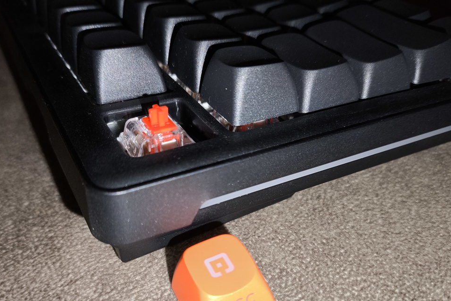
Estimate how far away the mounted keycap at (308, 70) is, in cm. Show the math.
Opposite edges: (261, 41), (358, 99)
Real size ≈ 3.0 cm
Size in pixels = sqrt((358 - 261)^2 + (99 - 41)^2) = 113 px
Focal length ≈ 390 px
Depth = focal length * real size / size in pixels = 390 * 3.0 / 113 = 10.4 cm
